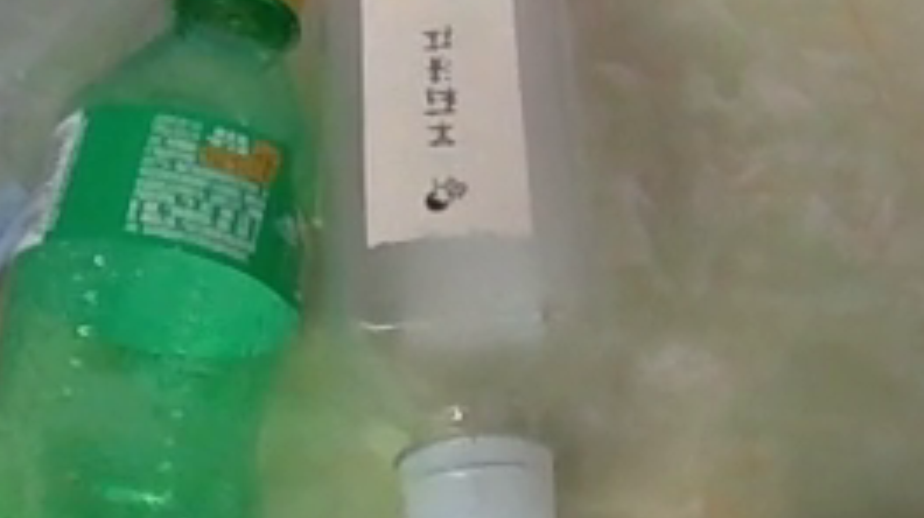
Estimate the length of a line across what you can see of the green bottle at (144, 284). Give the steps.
True size ≈ 5.6 cm
Endpoints: (26, 245), (291, 334)
Apparent size = √((291 - 26)² + (334 - 245)²) = 280 px
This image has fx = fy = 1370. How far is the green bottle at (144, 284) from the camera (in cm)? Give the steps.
Distance = focal length × true size / apparent size = 1370 × 5.6 / 280 = 27.4 cm
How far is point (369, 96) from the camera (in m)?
0.29
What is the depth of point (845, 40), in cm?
36.4
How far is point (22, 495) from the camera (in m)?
0.25
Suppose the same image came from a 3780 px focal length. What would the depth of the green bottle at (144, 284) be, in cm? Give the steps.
Distance = focal length × true size / apparent size = 3780 × 5.6 / 280 = 75.6 cm
